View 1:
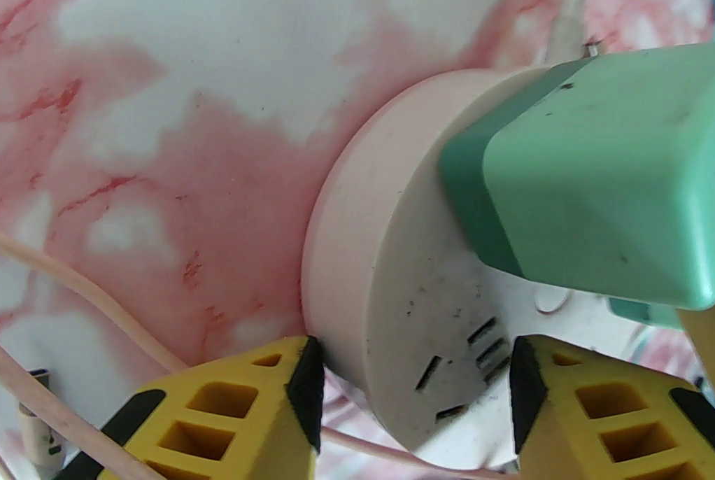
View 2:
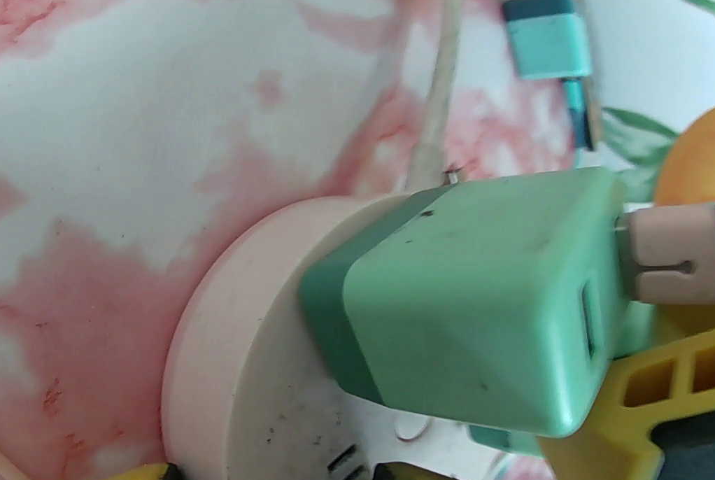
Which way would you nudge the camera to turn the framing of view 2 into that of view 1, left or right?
Left
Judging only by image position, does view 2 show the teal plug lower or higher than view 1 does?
Lower
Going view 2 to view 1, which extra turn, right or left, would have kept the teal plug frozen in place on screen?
Right
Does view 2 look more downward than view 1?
No
